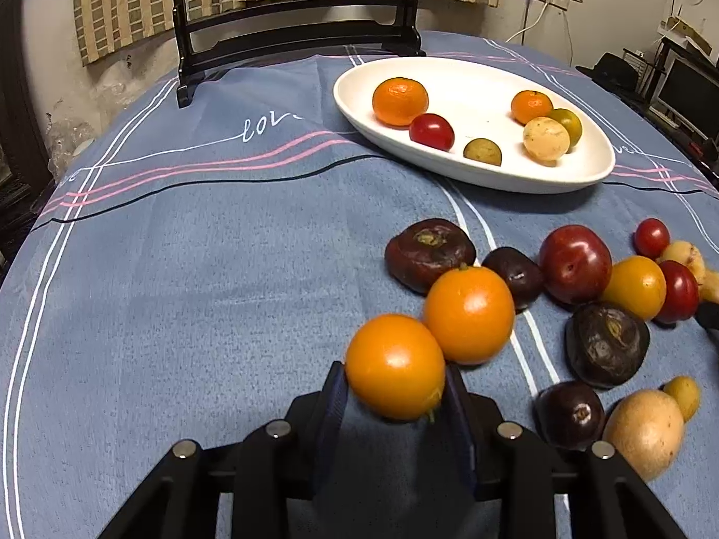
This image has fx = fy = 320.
> Pulling the white plate at [468, 94] to centre it in the picture: is the trailing edge its left or right side?
right
> Sorting detections by x ascending, would the white plate at [468, 94] come after or before an object sitting exactly at the image centre?
after
> If this photo were converted to a disparity image with closer points shown lighter, which would be darker, the large orange fruit at [393, 356] or the small red tomato at [428, 129]?
the small red tomato
> Suppose the small red tomato at [428, 129] were placed in the large orange fruit at [393, 356]'s spot. Would it appear smaller in the camera image than it does now?
no
